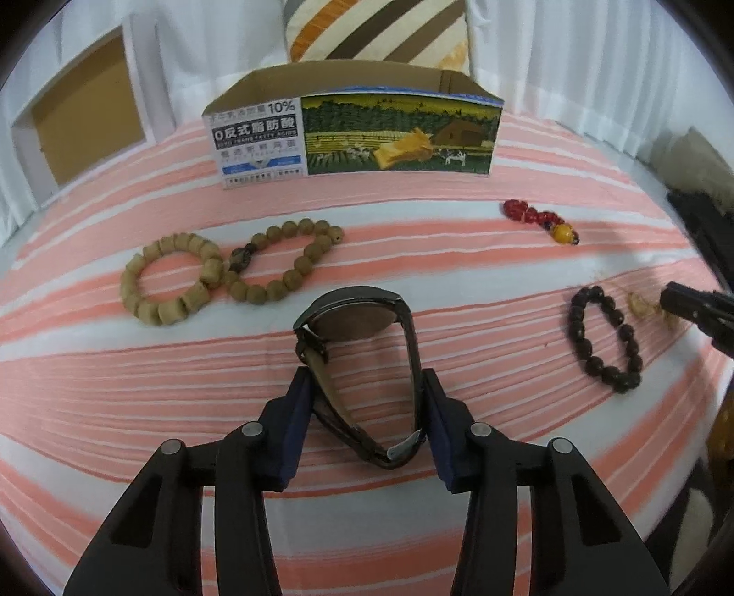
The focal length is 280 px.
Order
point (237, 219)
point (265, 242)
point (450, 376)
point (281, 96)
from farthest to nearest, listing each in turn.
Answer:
point (281, 96) > point (237, 219) > point (265, 242) > point (450, 376)

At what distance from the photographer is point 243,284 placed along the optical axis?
0.15 m

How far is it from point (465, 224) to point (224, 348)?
185 mm

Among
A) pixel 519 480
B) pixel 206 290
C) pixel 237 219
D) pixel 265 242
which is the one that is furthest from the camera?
pixel 237 219

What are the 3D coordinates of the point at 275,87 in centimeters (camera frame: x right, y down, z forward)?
(-12.5, -30.4, 29.9)

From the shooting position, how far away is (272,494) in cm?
9.2

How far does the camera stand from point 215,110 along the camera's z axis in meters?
0.20

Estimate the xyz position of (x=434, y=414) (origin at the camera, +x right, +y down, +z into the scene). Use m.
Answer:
(0.024, 0.038, 0.090)

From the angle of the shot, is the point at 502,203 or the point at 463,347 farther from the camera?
the point at 502,203

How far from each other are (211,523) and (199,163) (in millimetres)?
370

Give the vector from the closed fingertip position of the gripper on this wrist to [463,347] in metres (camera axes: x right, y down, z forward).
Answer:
(0.051, -0.012, 0.007)

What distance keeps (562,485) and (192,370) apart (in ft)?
0.53

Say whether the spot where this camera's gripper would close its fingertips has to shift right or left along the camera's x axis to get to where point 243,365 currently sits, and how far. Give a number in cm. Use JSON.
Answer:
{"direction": "left", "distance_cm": 6.0}

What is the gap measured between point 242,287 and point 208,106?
0.648 ft

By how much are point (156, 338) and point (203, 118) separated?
0.18 meters

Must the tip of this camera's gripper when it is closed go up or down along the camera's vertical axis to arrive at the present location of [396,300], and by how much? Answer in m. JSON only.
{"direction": "up", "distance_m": 0.036}

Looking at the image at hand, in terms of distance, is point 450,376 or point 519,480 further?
point 450,376

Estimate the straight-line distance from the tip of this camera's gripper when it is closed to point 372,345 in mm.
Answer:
16

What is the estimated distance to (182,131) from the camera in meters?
0.41

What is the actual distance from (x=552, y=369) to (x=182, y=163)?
0.45 m

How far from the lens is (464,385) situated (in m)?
0.12

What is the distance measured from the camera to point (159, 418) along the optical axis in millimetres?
107

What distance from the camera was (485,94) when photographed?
229 millimetres

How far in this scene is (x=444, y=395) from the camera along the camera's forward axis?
94 mm

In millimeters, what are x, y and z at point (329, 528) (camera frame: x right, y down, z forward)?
(-14, 89, 85)

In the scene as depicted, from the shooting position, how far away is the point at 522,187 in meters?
0.25
